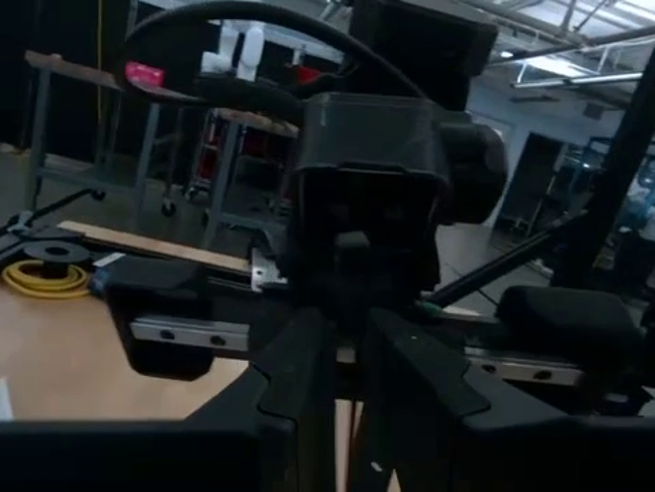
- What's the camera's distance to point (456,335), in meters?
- 0.156 meters.
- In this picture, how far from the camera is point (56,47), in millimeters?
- 3485 millimeters.
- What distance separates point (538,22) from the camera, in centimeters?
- 431.0 centimeters.
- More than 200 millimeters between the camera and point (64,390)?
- Yes.
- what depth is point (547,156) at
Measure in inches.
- 184.4 inches.
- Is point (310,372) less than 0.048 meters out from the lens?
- No.
